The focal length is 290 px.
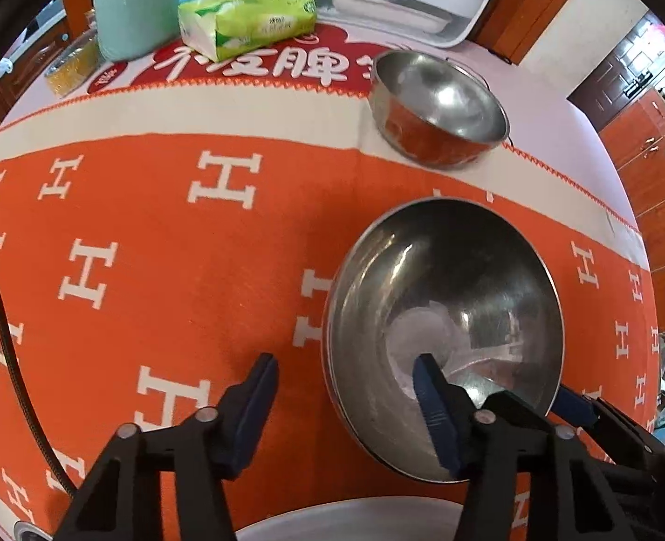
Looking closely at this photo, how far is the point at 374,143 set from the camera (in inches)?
8.09

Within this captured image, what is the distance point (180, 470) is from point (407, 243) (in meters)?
0.118

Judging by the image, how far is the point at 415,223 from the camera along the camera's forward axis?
0.119 m

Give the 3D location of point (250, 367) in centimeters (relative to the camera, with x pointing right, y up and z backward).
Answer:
(-4.4, -5.1, -14.3)

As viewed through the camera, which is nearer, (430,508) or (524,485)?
(430,508)

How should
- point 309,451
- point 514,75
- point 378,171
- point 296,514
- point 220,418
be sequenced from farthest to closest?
1. point 514,75
2. point 378,171
3. point 309,451
4. point 296,514
5. point 220,418

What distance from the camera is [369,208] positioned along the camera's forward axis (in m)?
0.185

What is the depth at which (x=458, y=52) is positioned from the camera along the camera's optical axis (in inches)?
12.25

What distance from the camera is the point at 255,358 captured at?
0.145 meters

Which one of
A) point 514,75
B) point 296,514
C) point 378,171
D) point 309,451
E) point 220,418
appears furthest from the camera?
point 514,75

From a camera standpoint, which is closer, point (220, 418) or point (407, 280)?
point (220, 418)

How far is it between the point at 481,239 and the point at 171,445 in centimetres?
14.9

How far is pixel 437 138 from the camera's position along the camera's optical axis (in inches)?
6.16

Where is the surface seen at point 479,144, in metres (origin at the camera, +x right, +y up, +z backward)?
(0.091, 0.081, -0.151)

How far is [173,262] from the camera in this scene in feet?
0.503

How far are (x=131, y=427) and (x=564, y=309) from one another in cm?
29.5

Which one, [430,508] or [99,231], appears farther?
[99,231]

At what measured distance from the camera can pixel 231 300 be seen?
0.153 meters

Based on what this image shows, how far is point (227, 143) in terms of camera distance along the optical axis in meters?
0.186

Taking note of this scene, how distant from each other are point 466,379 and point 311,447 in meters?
0.090

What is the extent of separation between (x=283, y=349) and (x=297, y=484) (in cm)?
7.9

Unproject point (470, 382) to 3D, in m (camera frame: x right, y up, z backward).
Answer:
(0.069, -0.055, -0.124)

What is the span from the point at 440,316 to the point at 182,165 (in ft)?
0.635
